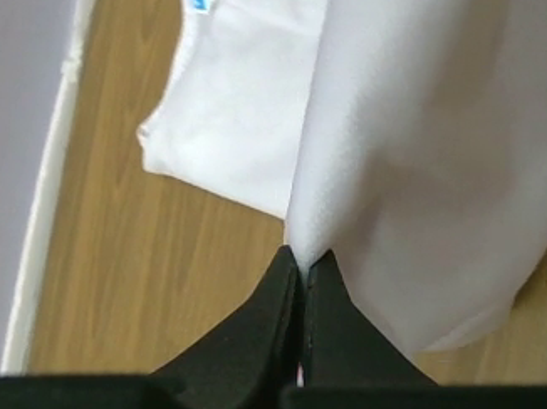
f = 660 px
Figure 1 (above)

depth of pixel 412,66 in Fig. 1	0.132 m
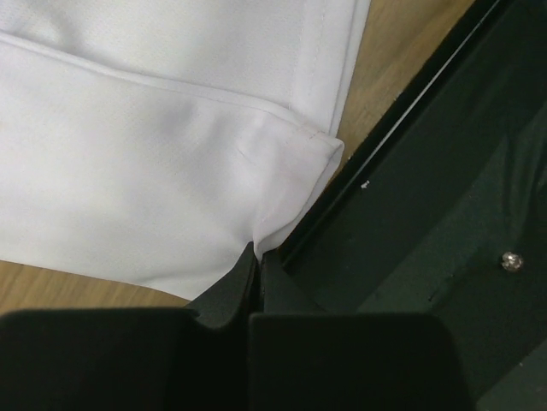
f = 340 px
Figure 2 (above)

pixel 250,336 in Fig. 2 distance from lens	0.033 m
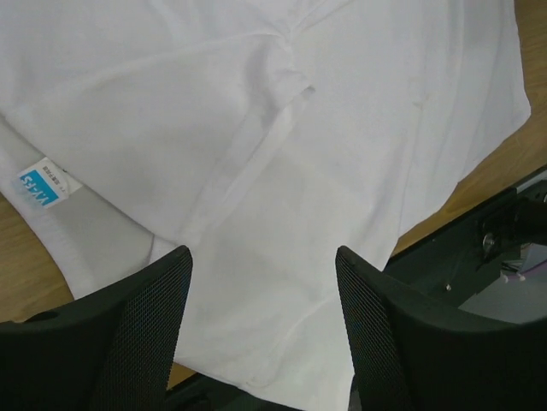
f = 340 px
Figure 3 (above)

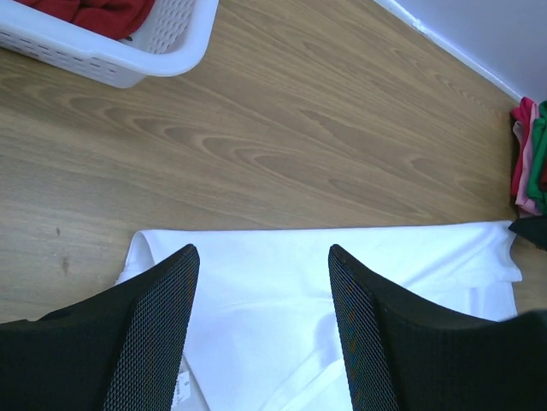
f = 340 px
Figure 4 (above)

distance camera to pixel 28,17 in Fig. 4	0.175 m
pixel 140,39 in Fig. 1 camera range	0.416 m
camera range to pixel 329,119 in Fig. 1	0.135 m
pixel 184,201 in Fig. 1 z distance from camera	0.380 m
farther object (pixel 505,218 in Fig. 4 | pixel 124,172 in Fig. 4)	Pixel 505,218 in Fig. 4
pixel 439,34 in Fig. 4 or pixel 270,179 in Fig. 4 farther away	Pixel 439,34 in Fig. 4
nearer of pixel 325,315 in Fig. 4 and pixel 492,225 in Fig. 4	Pixel 325,315 in Fig. 4
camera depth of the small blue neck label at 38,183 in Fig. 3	0.197 m
